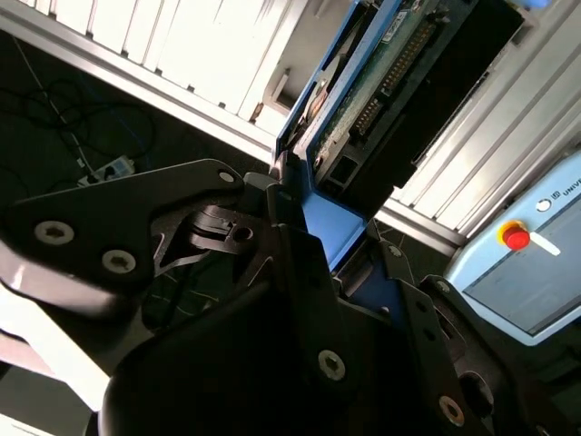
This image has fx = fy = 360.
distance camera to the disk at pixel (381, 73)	4.6 inches
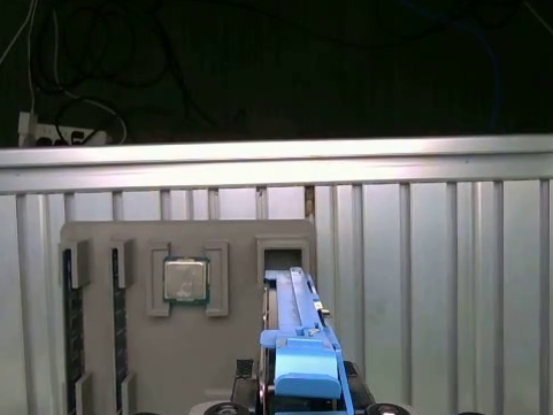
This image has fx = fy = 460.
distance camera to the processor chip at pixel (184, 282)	14.1 inches
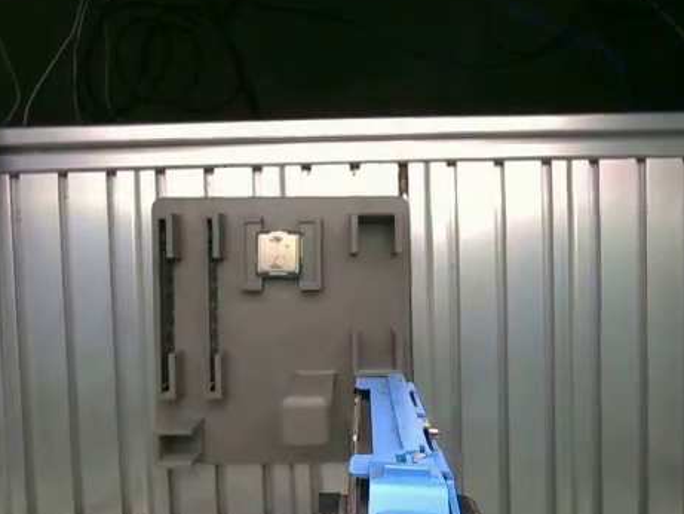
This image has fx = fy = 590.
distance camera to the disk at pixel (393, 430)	6.9 inches
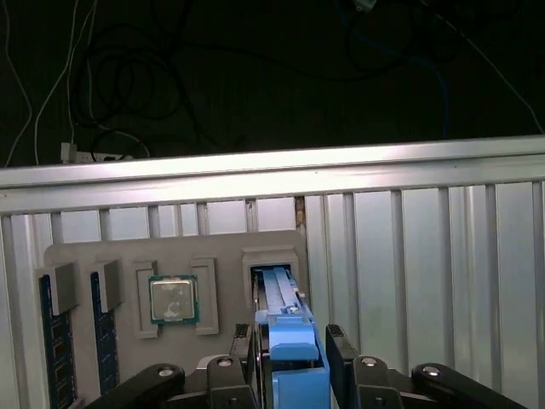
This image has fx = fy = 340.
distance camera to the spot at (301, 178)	10.8 inches
